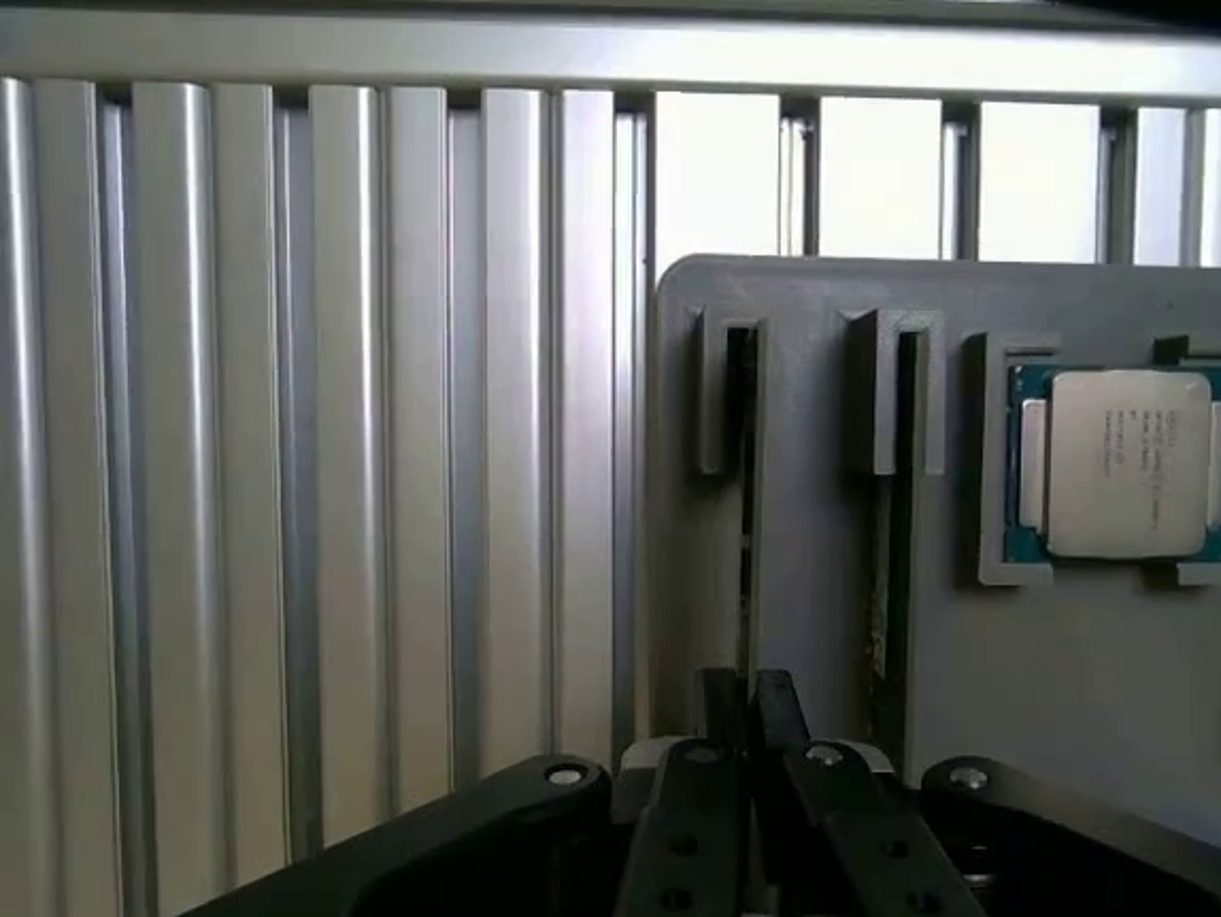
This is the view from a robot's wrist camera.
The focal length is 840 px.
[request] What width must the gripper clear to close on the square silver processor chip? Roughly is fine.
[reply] 4cm, roughly.
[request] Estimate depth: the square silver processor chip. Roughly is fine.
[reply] Its depth is about 19cm.
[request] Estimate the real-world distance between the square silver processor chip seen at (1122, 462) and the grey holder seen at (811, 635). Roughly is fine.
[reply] Around 8cm.
